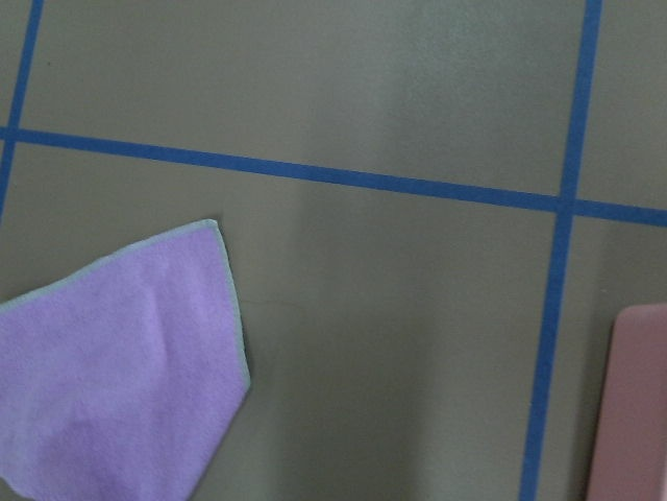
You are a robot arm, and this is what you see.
In camera coordinates, the spot at (453, 84) has a depth of 31.8 cm.
In camera coordinates, the spot at (352, 335) has a depth of 31.8 cm.
In camera coordinates, the spot at (452, 358) has a depth of 30.6 cm.
In camera coordinates, the spot at (384, 447) has a depth of 30.9 cm.
In camera coordinates, the spot at (593, 334) has a depth of 29.3 cm.
In camera coordinates, the spot at (443, 174) has a depth of 31.5 cm.
